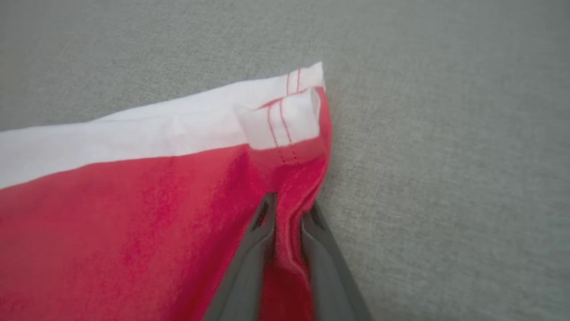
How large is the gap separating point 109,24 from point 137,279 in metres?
0.21

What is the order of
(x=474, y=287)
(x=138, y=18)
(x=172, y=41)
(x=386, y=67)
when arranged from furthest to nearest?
1. (x=138, y=18)
2. (x=172, y=41)
3. (x=386, y=67)
4. (x=474, y=287)

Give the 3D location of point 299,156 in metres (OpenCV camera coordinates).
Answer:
(0.006, -0.009, 0.087)

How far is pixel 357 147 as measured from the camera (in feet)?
0.32

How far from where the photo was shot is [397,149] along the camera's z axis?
3.75 inches

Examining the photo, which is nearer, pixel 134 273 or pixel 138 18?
pixel 134 273

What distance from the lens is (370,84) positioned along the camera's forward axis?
0.11 m

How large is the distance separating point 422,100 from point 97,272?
0.16 m

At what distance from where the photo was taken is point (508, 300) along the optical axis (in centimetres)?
7.2

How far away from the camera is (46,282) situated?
89 millimetres

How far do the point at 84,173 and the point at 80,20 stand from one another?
7.32 inches

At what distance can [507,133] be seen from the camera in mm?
89

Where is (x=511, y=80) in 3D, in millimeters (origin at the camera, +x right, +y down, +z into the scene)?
(105, -45, 96)

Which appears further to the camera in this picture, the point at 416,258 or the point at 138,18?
the point at 138,18

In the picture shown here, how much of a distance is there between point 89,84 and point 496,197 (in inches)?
9.49

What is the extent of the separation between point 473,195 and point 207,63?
152 mm

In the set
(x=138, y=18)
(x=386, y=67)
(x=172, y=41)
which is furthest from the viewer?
(x=138, y=18)

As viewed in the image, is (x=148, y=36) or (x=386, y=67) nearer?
(x=386, y=67)

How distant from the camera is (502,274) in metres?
0.07

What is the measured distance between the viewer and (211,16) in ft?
0.49

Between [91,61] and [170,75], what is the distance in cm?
8.0

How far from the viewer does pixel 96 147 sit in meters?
0.11

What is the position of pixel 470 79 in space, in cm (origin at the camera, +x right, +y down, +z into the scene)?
(8.7, -4.7, 10.0)
